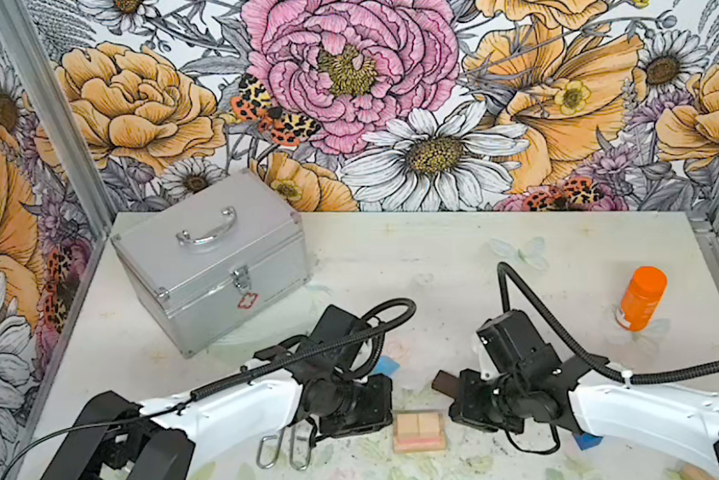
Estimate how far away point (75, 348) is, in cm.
104.2
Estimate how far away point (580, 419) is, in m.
0.661
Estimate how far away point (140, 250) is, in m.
0.974
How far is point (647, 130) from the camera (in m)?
1.137
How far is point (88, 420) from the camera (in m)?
0.492
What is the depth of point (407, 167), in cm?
118.1
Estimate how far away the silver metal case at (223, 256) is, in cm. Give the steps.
True size ~ 21.5 cm
Edges: (187, 198), (259, 313)
Size in the image = sqrt((259 - 187)**2 + (313 - 198)**2) = 136 px
Focal length ~ 650 px
Depth = focal length * true size / size in the image = 650 * 21.5 / 136 = 102.8 cm
